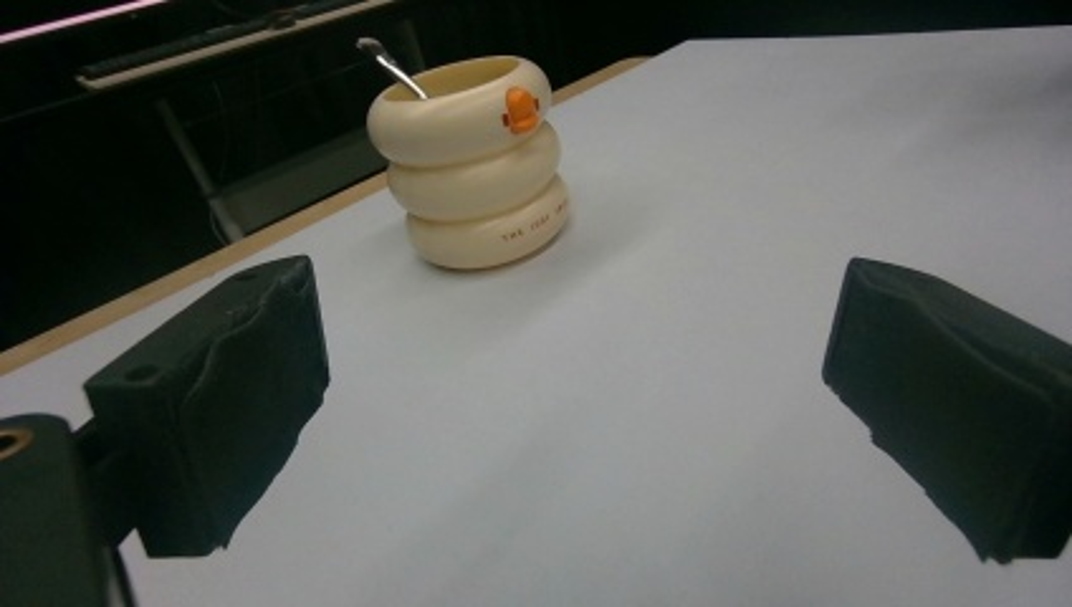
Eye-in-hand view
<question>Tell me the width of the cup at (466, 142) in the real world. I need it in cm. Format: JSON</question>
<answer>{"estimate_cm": 9.6}</answer>
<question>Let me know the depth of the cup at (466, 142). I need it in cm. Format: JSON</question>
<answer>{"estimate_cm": 27.0}</answer>
